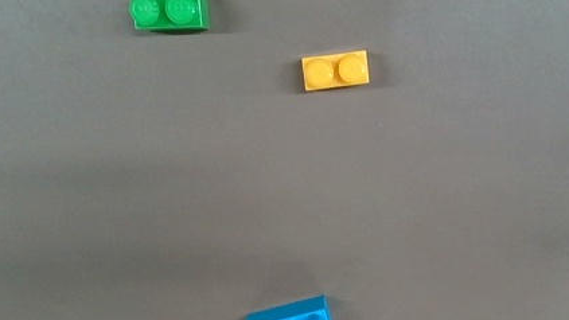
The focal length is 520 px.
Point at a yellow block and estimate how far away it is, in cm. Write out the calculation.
Pixel: (331, 70)
Edge pixels: (303, 74), (367, 66)
Size in pixels = sqrt((367 - 303)**2 + (74 - 66)**2) = 64 px
Real size ~ 6.2 cm
Depth = focal length * real size / size in pixels = 520 * 6.2 / 64 = 50.4 cm
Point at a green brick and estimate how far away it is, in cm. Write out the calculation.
Pixel: (172, 10)
Edge pixels: (131, 11), (207, 11)
Size in pixels = 207 - 131 = 76 px
Real size ~ 6.8 cm
Depth = focal length * real size / size in pixels = 520 * 6.8 / 76 = 46.5 cm
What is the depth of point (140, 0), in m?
0.462
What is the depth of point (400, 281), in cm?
61.3
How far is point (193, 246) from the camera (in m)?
0.589
